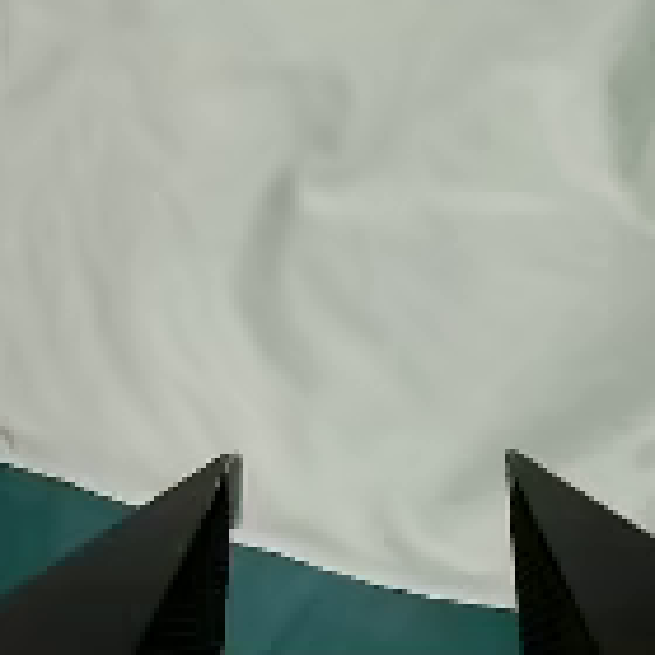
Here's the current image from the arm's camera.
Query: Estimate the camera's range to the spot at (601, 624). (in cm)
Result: 13.1
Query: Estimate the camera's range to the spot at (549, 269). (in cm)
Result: 29.4
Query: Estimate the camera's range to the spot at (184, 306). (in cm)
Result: 34.7
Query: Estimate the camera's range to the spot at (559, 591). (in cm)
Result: 14.7
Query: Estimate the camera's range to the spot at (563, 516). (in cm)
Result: 14.8
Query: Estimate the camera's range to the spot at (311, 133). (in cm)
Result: 31.4
